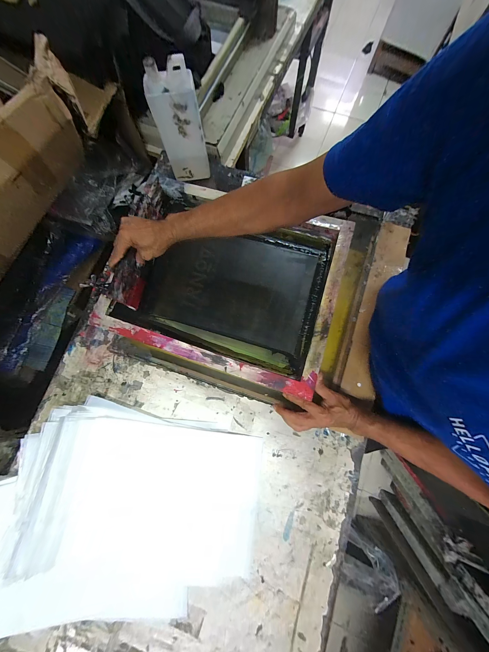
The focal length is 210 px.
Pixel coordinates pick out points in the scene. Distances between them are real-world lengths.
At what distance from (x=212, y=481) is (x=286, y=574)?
216mm

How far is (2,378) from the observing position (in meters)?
0.60

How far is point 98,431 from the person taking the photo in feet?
1.48

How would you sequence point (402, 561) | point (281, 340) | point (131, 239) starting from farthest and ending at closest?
1. point (402, 561)
2. point (281, 340)
3. point (131, 239)

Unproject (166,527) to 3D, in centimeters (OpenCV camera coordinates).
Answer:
(-15.8, 41.0, 43.3)

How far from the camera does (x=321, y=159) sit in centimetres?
29.8

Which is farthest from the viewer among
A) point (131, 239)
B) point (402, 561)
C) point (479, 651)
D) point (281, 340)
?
point (402, 561)

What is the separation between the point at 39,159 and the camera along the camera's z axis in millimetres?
343

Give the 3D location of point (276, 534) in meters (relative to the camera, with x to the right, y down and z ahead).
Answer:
(0.065, 0.420, 0.430)

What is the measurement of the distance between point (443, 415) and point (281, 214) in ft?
1.11

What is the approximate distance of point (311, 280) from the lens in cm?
50.0

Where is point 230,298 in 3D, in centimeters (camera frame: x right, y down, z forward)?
(-3.4, -6.4, 50.4)

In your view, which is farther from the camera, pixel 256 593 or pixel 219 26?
pixel 219 26

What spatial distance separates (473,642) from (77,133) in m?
1.55

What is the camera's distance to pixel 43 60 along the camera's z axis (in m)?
0.31

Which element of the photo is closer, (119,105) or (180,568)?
(180,568)

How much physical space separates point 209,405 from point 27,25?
922 mm

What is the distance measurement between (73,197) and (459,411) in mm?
894

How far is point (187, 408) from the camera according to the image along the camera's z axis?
0.48m

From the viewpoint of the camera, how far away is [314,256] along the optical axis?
51.6 centimetres

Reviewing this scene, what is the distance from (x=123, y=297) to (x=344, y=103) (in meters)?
2.71

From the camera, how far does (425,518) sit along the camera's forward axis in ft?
2.62

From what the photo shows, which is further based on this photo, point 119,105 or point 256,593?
point 119,105
